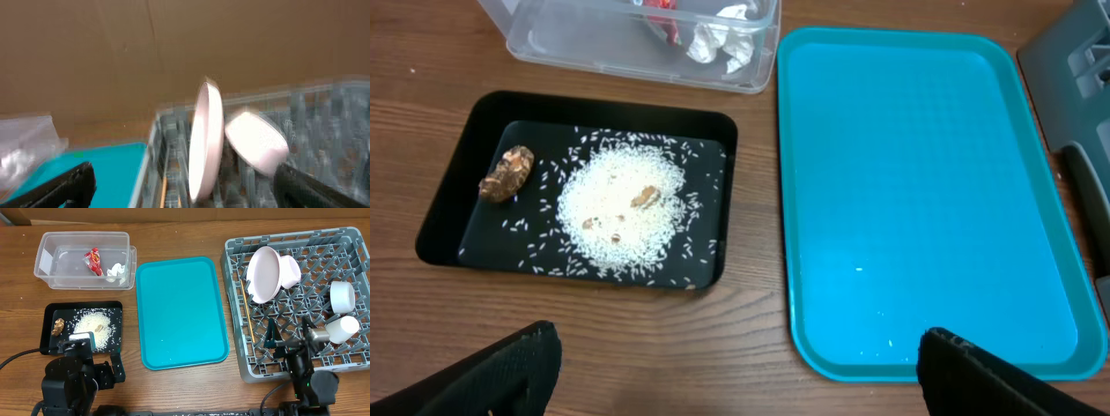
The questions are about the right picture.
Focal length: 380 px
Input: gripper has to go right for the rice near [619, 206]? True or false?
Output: false
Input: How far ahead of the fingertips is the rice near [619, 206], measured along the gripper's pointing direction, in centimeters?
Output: 27cm
